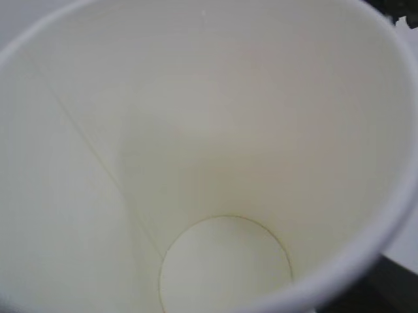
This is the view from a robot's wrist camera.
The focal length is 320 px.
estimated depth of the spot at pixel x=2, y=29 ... 40.0 centimetres.
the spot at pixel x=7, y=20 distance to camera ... 40.6 centimetres.
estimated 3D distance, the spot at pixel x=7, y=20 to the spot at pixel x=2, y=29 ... 1.4 centimetres.
